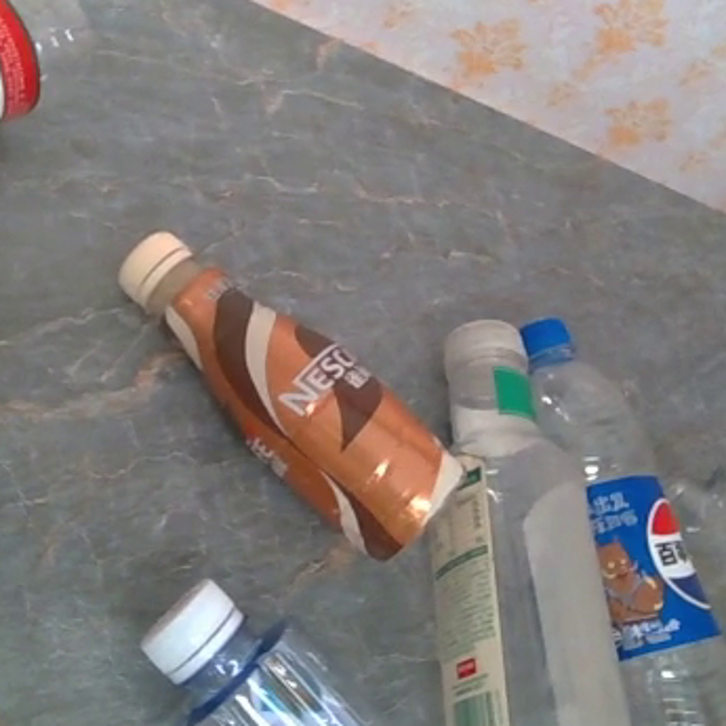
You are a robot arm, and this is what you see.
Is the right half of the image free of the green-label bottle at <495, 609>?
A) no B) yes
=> A)
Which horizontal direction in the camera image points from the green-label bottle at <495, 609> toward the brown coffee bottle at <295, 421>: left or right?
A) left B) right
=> A)
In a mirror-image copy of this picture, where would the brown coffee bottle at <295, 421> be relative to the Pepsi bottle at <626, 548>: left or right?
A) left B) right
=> B)
